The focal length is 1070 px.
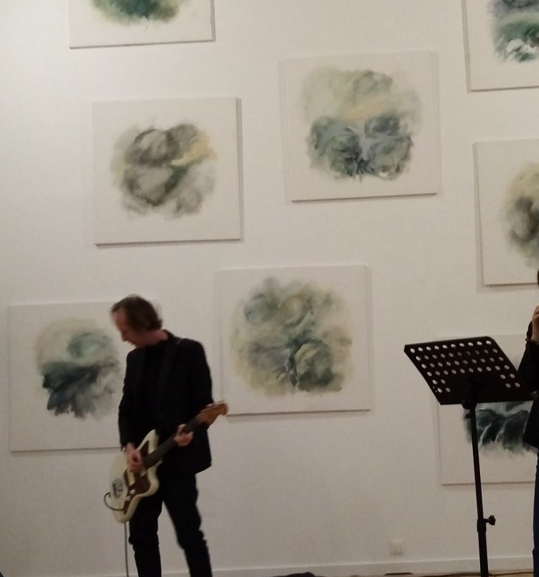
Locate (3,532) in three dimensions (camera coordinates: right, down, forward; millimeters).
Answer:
(-1613, 1480, 6725)

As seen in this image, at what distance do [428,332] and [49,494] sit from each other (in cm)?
252

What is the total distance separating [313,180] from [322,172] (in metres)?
0.08

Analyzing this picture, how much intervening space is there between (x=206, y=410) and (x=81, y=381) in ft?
7.26

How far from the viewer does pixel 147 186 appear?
685cm

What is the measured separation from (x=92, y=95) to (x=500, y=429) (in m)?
3.35

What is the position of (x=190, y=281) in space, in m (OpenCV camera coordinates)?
(-0.50, -0.05, 6.78)

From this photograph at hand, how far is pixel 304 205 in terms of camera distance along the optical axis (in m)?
6.76

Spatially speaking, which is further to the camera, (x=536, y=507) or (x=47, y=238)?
(x=47, y=238)

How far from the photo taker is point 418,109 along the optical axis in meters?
6.74

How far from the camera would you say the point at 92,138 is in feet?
22.7

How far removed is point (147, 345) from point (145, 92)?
2.46 meters

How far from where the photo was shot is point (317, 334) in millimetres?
6662

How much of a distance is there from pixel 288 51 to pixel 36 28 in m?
1.68

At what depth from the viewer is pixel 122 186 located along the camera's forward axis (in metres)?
6.86

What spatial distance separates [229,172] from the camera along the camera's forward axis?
6.81m

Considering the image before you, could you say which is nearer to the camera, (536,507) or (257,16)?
(536,507)

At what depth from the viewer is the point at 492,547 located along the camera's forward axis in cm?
646

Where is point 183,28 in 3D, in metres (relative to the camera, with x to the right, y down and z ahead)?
(-0.56, -1.69, 6.94)

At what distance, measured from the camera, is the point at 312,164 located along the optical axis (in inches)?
266
